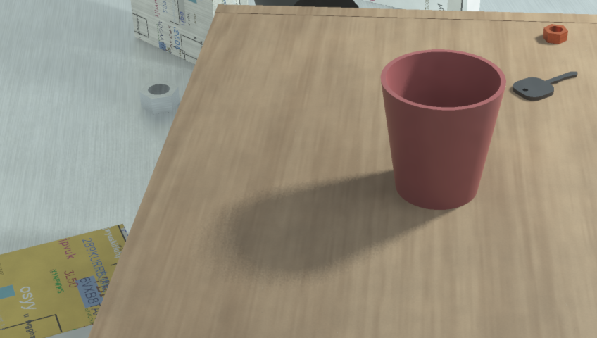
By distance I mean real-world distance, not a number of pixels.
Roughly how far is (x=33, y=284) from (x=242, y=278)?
15.56 inches

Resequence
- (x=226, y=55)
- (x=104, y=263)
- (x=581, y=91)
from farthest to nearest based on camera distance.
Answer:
(x=104, y=263) > (x=226, y=55) > (x=581, y=91)

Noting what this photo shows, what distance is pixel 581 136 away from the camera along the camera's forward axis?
2.333 feet

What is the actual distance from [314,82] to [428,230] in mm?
190

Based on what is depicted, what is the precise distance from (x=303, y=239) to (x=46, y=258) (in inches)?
16.24

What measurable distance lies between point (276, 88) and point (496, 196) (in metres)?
0.20

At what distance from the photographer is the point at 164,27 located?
52.03 inches

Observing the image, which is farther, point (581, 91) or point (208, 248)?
point (581, 91)

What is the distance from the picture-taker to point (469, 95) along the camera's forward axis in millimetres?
656

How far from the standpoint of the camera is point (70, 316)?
0.90 m

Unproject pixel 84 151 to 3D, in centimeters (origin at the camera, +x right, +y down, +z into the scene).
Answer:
(-23.0, -1.9, 115.4)

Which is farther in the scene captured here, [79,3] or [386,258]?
[79,3]

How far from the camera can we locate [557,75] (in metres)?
0.78

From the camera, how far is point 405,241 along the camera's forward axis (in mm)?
621

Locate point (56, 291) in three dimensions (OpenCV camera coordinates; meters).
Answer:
(-0.209, 0.105, 0.928)

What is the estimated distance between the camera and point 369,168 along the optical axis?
685 millimetres

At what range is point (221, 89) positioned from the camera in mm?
773
